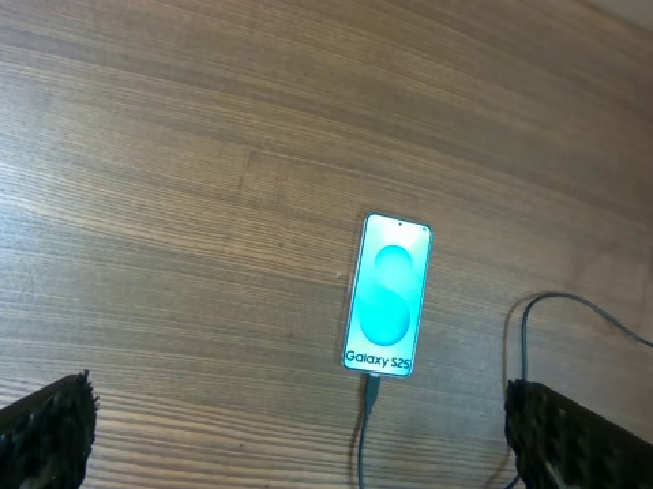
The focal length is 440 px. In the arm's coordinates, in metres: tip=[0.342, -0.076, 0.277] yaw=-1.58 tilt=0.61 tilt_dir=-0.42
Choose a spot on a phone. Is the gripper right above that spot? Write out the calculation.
Phone: pixel (387, 286)
Spot straight below the gripper: (214, 318)
Gap right in the image ~ 0.158 m
Gap up in the image ~ 0.028 m
Image right, in the arm's axes = (cos(yaw), sin(yaw)) = (cos(-1.58), sin(-1.58)) = (-0.009, -1.000)
Image up, in the arm's axes = (-sin(yaw), cos(yaw)) = (1.000, -0.009)
Move = gap right * image right + gap up * image up = 0.158 * (-0.009, -1.000) + 0.028 * (1.000, -0.009) = (0.027, -0.158) m
Goal = tip + move = (0.342, -0.076) + (0.027, -0.158) = (0.369, -0.234) m
Distance to move = sqrt(0.027**2 + (-0.158)**2) = 0.160 m
Lined up (within 0.02 m)? 0.160 >= 0.02, so no
